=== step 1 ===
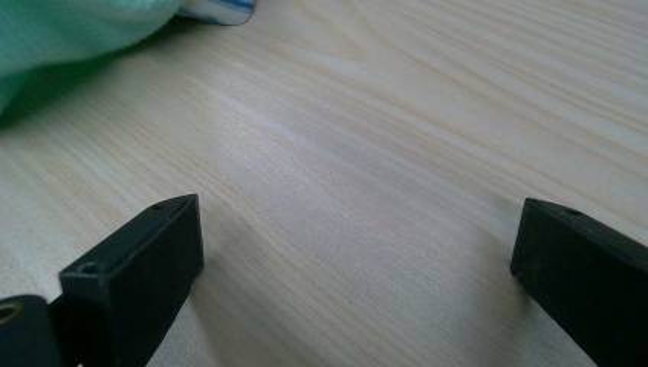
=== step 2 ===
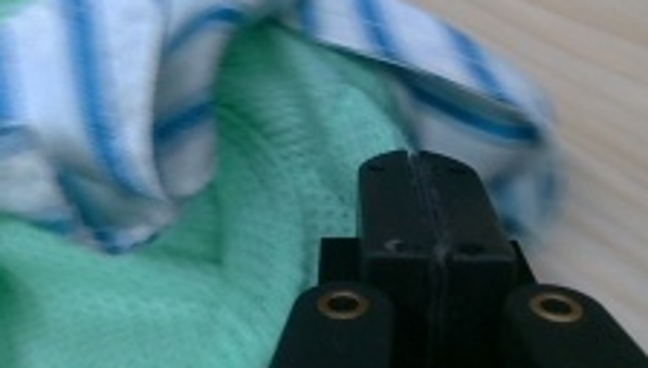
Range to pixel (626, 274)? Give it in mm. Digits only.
124

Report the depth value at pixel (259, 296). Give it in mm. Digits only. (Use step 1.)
95

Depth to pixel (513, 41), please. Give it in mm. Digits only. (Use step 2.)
149

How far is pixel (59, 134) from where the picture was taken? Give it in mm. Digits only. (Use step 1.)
121

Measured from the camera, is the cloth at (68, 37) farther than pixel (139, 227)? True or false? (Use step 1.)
True

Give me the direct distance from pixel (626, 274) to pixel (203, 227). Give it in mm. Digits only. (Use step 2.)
83

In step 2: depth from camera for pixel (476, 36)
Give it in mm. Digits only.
150

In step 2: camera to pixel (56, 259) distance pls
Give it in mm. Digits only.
98

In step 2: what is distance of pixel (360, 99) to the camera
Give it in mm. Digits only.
100

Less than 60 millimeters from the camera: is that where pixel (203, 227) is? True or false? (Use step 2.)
False

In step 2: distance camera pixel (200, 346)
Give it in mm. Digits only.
95

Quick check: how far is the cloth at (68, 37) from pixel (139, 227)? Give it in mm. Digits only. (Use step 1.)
98

